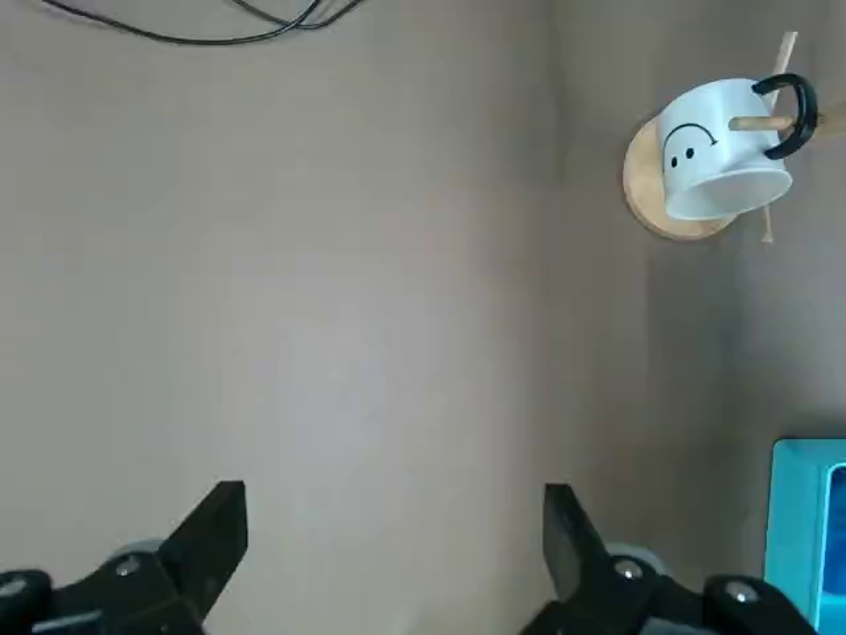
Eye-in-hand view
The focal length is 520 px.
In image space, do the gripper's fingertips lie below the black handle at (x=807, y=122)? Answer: yes
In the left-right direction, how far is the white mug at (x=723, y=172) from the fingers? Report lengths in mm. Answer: 234 mm right
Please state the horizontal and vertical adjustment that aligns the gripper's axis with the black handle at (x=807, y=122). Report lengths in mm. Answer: 279 mm right, then 168 mm up
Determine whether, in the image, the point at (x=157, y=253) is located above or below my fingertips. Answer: above
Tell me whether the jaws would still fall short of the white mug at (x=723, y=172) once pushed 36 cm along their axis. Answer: no
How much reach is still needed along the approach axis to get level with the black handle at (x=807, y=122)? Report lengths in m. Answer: 0.238 m
